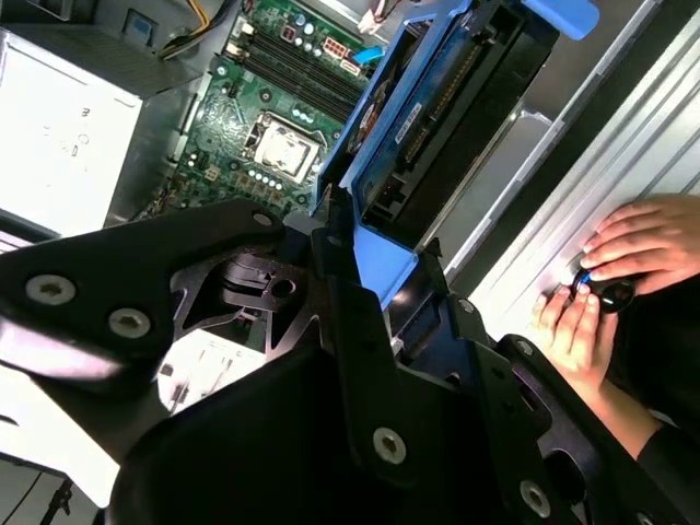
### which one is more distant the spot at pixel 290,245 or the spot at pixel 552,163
The spot at pixel 552,163 is the farther one.

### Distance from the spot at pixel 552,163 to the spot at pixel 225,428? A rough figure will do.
Around 280 mm.

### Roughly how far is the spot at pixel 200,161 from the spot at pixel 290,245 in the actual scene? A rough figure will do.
Around 347 mm.

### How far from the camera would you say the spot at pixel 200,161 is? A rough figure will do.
I'd say 423 mm.

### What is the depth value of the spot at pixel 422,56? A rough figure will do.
It's 145 mm away.

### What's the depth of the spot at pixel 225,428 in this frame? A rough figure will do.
Its depth is about 63 mm.

